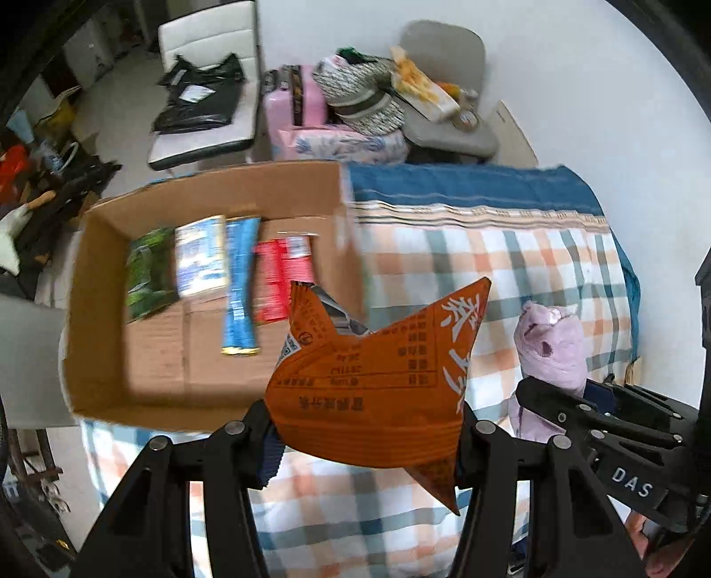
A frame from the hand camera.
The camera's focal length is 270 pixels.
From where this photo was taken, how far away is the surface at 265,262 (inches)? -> 11.6 inches, roughly.
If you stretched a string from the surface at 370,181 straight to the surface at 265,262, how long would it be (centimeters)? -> approx 21.2 centimeters
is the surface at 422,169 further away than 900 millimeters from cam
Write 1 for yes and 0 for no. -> 0
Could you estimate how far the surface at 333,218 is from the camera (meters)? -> I'd estimate 0.345 meters.
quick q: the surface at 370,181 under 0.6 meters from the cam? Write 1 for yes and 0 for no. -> 1
